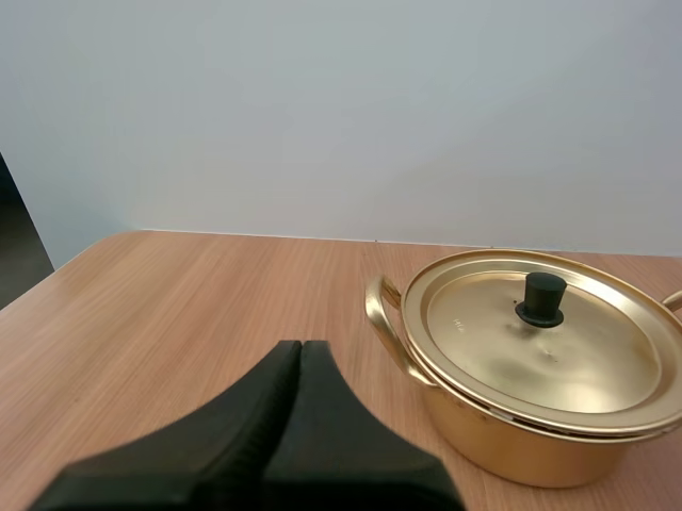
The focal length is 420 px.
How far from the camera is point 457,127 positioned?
16.89 inches

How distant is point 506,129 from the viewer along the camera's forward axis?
42.5 centimetres

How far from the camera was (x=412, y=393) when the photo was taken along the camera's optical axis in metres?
0.295

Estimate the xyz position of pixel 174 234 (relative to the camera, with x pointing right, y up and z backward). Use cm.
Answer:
(-21.5, 2.5, -51.1)

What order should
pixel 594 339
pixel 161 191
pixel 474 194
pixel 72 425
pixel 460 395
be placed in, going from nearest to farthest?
pixel 460 395 < pixel 594 339 < pixel 72 425 < pixel 474 194 < pixel 161 191

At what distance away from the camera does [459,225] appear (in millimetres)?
482

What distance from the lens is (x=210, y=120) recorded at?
0.450 meters

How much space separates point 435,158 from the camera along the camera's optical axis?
0.447 metres

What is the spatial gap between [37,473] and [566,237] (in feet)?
1.687

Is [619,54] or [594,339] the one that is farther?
[619,54]

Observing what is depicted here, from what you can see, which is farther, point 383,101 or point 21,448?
point 383,101

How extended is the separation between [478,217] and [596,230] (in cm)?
13.3

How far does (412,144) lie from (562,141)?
0.153 meters

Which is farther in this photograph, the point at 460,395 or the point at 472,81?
the point at 472,81

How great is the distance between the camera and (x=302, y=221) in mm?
501

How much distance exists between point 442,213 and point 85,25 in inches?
16.52

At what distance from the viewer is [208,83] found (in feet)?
1.409

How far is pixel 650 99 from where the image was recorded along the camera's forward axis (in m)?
0.398

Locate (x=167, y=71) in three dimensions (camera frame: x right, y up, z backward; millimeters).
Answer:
(-188, 190, -427)

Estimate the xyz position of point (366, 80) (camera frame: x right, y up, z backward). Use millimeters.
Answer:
(17, 175, -414)

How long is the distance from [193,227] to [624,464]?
0.480 m

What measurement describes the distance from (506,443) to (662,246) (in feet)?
1.284

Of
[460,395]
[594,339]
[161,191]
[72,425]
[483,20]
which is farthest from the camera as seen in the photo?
[161,191]
